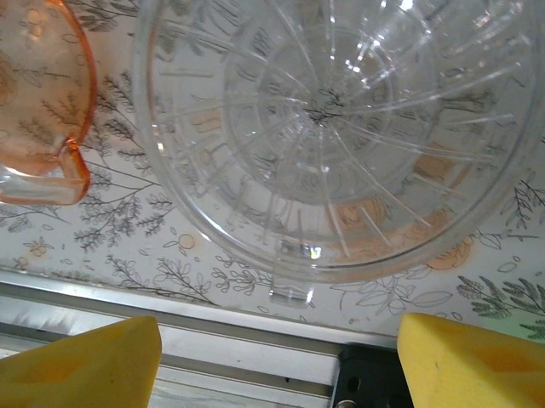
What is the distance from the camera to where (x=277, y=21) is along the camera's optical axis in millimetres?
157

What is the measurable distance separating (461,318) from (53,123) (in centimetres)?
24.9

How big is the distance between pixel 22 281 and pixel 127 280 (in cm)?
7.2

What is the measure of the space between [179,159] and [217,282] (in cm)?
7.3

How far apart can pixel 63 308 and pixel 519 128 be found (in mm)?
275

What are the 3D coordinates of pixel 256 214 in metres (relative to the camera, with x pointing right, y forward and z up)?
(-0.010, 0.180, -0.006)

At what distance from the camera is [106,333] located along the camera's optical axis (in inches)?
3.12

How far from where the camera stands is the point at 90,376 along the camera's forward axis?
0.061 meters

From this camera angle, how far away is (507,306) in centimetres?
17.5

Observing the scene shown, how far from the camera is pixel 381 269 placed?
0.585 ft

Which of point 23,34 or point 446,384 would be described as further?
point 23,34

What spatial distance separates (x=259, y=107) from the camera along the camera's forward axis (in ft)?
0.548

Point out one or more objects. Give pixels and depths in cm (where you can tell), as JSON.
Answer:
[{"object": "orange dripper", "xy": [34, 110], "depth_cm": 18.2}, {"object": "metal rail", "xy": [213, 323], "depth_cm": 19.8}, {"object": "clear dripper", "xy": [341, 127]}]

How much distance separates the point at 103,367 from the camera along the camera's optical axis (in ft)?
0.214

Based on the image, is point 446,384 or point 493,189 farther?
point 493,189

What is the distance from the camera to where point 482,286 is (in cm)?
17.4

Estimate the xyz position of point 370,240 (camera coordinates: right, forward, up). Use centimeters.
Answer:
(5.1, 17.5, -1.9)
